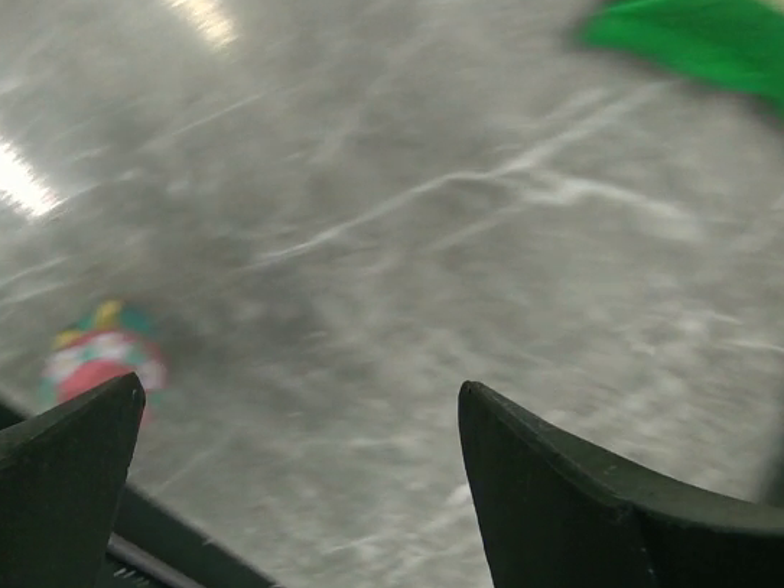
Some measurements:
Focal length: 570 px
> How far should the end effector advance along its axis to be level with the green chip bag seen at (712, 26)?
16.3 centimetres
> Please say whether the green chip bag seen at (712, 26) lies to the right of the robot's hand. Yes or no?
yes
